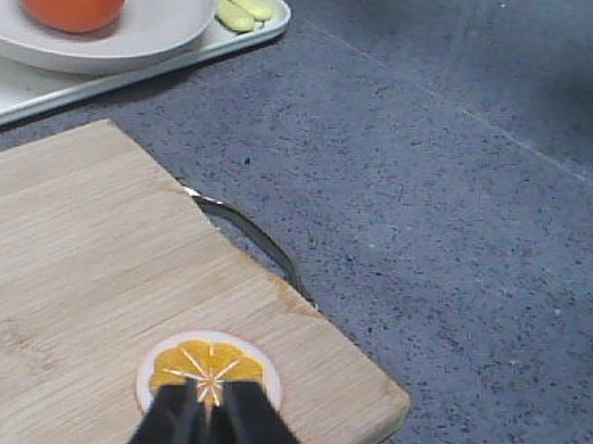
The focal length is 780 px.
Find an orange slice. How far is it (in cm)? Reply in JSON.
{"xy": [212, 358], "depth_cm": 31.9}
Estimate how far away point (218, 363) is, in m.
0.317
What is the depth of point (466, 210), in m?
0.427
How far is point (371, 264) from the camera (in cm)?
39.1
